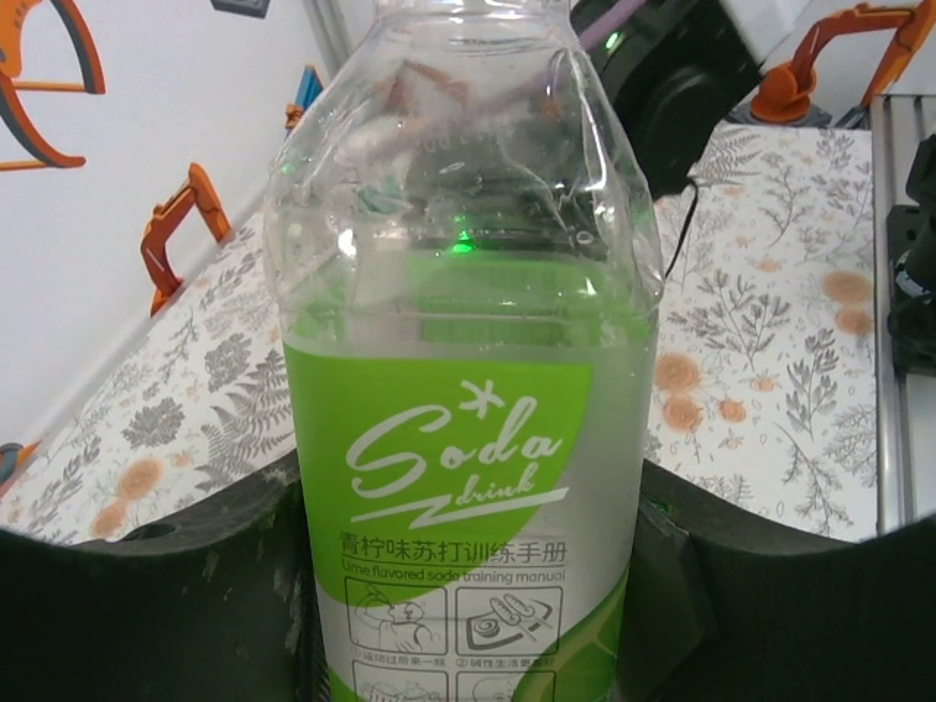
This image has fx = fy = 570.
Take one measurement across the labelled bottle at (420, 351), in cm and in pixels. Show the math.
Physical size ≈ 4.9 cm
Endpoints: (284, 351), (654, 351)
Apparent size = 654 - 284 = 370 px
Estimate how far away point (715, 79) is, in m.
0.228
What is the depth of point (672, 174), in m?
0.254
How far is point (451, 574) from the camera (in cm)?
7.7
